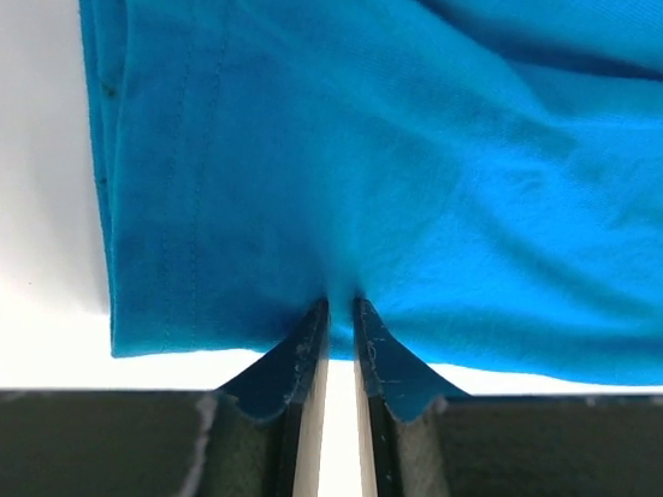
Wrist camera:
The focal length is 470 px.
real distance the spot at (658, 57) to the spot at (271, 252): 11.4 centimeters
sensor-to-spot at (147, 67) distance: 9.7 centimeters
measured depth of the spot at (315, 96): 11.0 centimeters
the spot at (271, 252) camera depth: 13.2 centimeters
